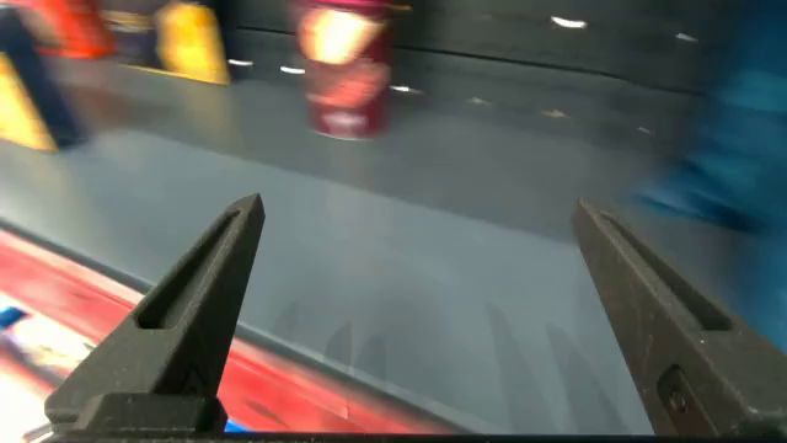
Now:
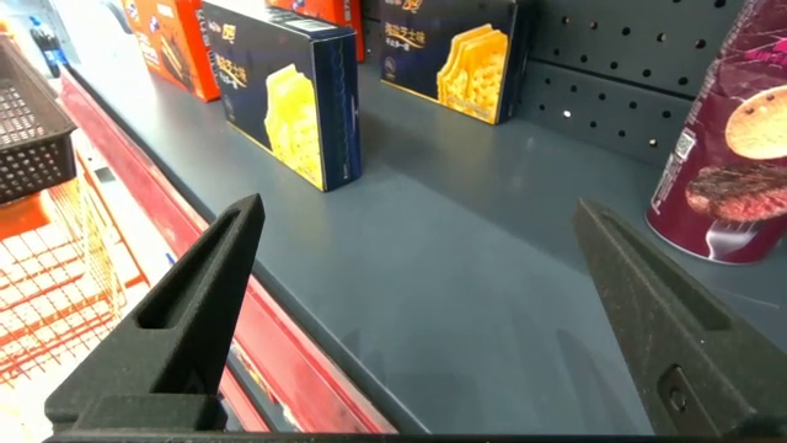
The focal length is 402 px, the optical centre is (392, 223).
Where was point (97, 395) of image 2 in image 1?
on the gripper
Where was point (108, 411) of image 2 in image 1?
on the gripper
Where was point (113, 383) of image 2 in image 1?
on the gripper
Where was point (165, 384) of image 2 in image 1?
on the gripper
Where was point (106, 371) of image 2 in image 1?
on the gripper
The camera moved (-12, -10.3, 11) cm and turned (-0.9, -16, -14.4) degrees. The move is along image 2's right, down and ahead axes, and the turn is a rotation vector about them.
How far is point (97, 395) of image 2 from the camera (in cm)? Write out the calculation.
Match in image 1: it moves with the camera, so can't triangulate
Depth ~ 6.2 cm
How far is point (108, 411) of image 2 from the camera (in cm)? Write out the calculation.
Match in image 1: it moves with the camera, so can't triangulate
Depth ~ 5.8 cm
